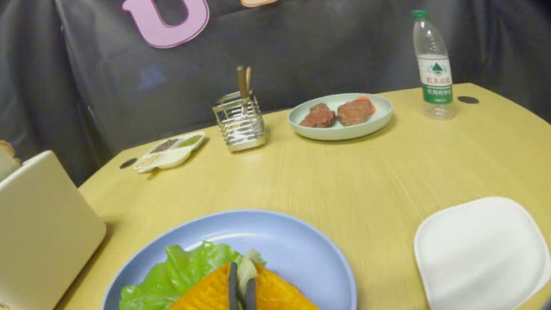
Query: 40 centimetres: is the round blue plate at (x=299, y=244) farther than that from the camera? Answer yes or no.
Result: No.
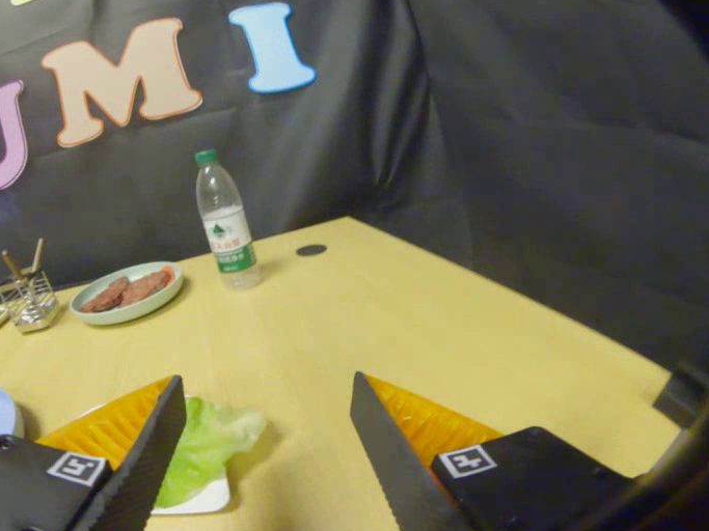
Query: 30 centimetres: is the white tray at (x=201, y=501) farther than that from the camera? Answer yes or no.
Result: No.
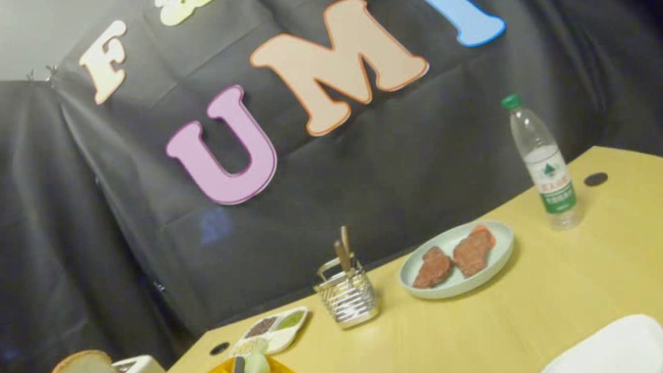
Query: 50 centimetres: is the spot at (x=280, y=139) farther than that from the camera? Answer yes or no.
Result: Yes.
